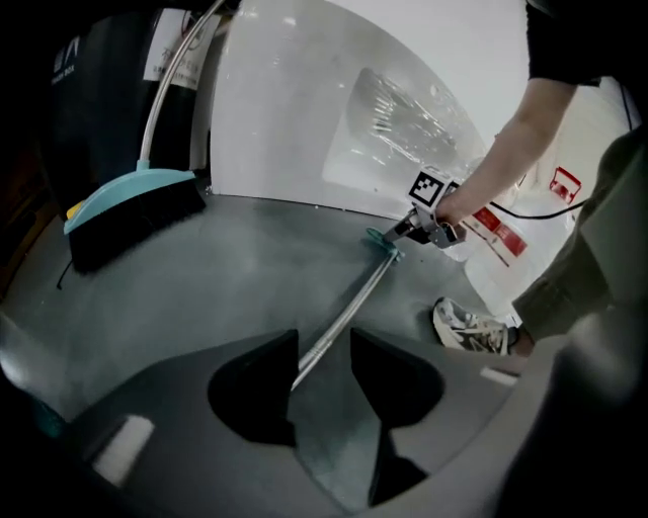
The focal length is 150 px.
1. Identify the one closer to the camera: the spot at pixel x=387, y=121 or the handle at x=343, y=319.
I'd say the handle at x=343, y=319.
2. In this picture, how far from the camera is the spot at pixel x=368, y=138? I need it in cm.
About 33.7 centimeters.
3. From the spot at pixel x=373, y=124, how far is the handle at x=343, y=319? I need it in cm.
That's roughly 45.5 centimeters.
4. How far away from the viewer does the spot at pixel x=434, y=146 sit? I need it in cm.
The spot at pixel x=434, y=146 sits about 38.2 centimeters away.
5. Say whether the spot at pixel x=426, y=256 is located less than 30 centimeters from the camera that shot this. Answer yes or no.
no
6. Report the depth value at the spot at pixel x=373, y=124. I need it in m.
Approximately 0.310 meters.
